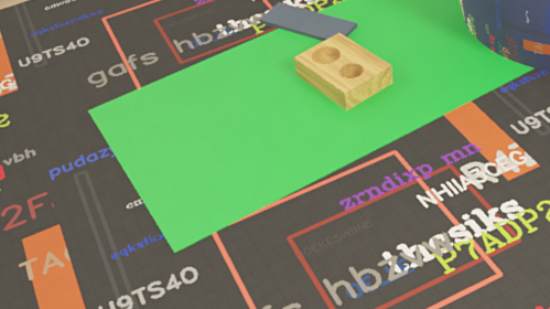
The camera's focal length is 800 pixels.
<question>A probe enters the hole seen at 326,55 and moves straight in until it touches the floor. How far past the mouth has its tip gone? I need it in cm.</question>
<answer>1.0cm</answer>
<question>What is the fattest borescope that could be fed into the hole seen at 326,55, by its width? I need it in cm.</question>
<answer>2.6cm</answer>
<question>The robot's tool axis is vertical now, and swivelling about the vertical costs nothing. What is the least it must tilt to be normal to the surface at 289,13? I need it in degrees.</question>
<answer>0 deg</answer>
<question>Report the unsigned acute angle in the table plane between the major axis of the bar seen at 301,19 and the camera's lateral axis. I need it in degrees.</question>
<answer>36 deg</answer>
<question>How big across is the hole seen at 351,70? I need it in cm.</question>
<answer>2.1cm</answer>
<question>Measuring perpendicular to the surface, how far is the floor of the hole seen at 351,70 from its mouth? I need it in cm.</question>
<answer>1.3cm</answer>
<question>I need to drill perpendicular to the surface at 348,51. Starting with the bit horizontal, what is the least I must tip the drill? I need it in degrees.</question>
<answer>90 deg</answer>
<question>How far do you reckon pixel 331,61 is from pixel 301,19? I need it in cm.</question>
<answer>8.5cm</answer>
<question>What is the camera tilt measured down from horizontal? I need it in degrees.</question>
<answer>42 deg</answer>
